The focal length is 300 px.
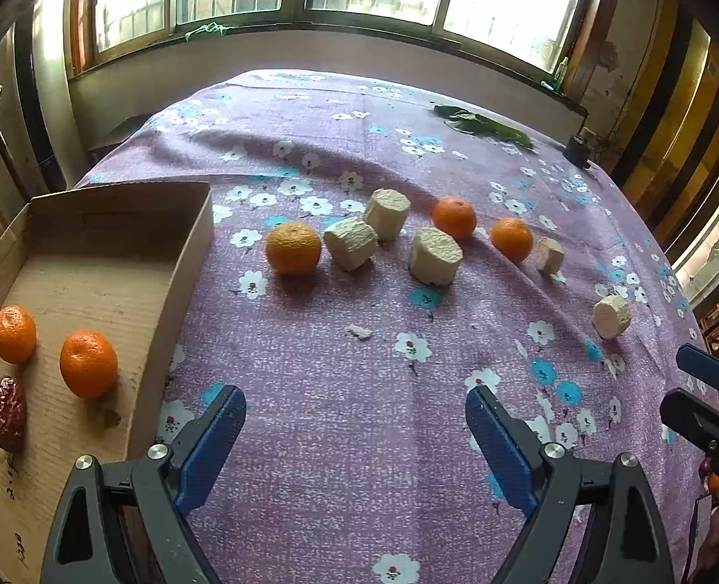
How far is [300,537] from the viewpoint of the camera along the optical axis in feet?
0.300

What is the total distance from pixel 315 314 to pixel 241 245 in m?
0.075

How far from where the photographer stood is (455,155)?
0.323 m

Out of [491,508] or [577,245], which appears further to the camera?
[577,245]

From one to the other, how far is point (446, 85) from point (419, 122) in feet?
2.884

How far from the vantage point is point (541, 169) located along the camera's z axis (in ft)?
1.246

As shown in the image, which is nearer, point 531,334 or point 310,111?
point 531,334

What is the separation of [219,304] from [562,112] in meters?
1.526

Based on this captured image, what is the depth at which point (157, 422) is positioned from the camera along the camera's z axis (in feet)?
0.347

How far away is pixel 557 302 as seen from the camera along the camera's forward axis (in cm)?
20.0

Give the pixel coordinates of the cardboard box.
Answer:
(184, 279)

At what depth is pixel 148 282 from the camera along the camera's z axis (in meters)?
0.151

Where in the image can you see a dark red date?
(6,412)

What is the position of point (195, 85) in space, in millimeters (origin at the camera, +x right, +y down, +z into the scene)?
(-754, -976, 972)

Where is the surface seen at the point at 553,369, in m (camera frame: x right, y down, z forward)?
(0.131, 0.050, 0.163)

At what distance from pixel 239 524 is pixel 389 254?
18.0cm

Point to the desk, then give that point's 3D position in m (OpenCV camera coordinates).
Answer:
(357,463), at (-0.001, 0.077, 0.117)

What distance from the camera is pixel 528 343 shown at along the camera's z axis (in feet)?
0.568

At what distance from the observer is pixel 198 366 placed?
13.2 cm

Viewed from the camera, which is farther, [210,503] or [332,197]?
[332,197]

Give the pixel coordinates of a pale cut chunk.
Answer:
(350, 243)
